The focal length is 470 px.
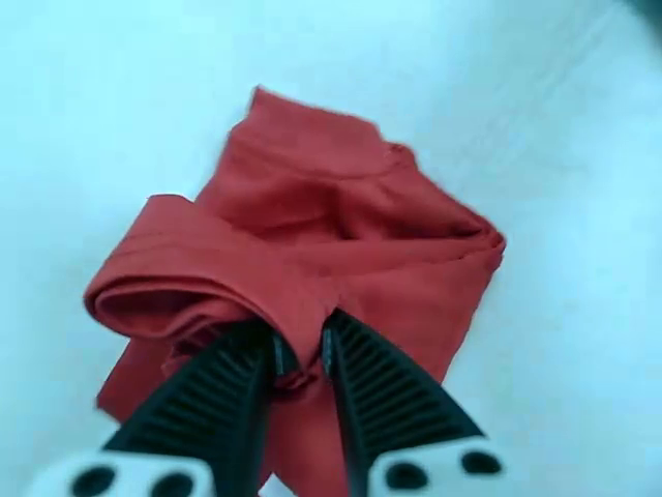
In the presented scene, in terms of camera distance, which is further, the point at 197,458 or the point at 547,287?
the point at 547,287

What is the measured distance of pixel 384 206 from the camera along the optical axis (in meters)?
0.181

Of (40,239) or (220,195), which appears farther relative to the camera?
(40,239)

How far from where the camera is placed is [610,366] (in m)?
0.204

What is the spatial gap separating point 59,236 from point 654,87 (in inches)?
10.73

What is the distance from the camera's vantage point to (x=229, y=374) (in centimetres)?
10.0

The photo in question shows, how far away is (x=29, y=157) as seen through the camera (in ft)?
0.746

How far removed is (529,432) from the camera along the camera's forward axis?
0.213 meters

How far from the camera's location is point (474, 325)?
0.210 m

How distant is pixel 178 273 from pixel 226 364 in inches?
1.22

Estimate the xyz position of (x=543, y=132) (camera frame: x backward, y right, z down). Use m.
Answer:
(-0.196, 0.089, -0.049)

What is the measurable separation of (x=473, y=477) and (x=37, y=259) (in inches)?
9.14

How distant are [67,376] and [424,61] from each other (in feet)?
0.741

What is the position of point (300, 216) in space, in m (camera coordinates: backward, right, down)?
(-0.185, -0.012, -0.013)

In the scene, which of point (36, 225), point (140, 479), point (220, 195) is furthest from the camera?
point (36, 225)

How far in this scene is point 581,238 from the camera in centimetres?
19.9

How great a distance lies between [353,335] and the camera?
11.9 cm

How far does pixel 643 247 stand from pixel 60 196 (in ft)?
0.869

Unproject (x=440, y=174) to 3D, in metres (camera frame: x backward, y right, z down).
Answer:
(-0.203, 0.048, -0.033)

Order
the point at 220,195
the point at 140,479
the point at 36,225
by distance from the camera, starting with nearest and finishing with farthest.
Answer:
the point at 140,479, the point at 220,195, the point at 36,225

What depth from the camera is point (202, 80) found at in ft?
0.692

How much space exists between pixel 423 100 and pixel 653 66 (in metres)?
0.091

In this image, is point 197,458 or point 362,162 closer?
point 197,458
